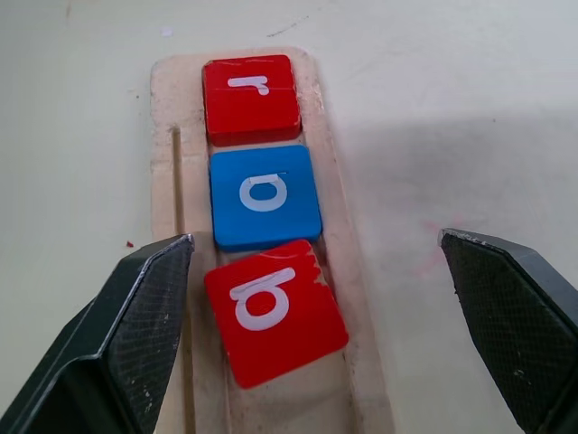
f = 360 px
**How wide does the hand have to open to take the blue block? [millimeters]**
The estimated width of the blue block is 31 mm.

